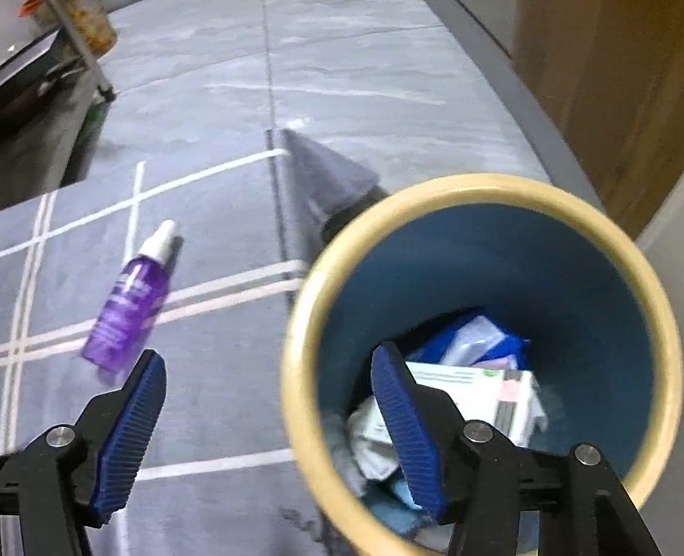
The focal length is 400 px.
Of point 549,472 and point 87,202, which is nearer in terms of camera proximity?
point 549,472

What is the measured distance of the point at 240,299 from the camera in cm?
27.5

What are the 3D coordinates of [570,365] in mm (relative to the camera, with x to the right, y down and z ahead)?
(210, 80, 317)

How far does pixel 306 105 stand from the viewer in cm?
71.7

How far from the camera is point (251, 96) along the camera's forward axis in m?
0.75

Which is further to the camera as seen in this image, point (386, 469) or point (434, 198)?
point (386, 469)

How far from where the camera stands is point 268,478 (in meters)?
0.21

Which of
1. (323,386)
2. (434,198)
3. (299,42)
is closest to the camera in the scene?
(323,386)

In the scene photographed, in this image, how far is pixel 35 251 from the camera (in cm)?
31.8

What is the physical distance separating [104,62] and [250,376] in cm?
119.3

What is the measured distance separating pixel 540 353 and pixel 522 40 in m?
0.48

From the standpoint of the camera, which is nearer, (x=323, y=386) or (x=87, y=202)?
(x=323, y=386)

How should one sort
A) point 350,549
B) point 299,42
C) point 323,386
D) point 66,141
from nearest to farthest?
1. point 350,549
2. point 323,386
3. point 66,141
4. point 299,42

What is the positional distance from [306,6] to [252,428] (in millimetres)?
1106

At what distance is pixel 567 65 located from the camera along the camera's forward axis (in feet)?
1.39

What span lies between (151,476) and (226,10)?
4.064 feet

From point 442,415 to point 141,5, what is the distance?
1.69 metres

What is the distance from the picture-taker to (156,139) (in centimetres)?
71.9

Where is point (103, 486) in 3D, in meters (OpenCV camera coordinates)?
(-0.044, 0.042, 0.060)

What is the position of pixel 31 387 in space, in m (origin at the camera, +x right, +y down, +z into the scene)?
(-0.249, 0.097, 0.250)

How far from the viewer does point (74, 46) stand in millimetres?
654

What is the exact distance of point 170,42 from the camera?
0.93 meters

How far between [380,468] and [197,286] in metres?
0.22
